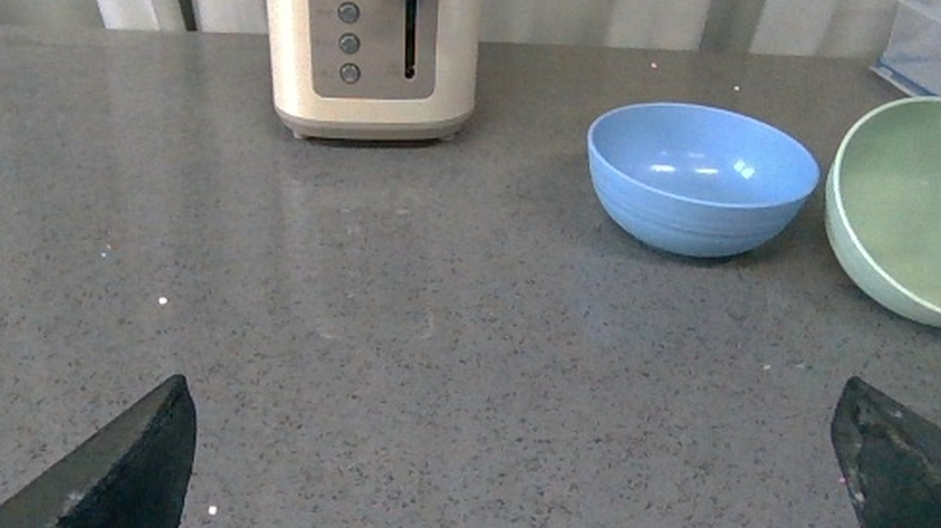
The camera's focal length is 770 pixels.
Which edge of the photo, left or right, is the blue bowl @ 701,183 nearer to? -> Right
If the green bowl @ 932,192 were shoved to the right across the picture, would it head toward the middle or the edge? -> The edge
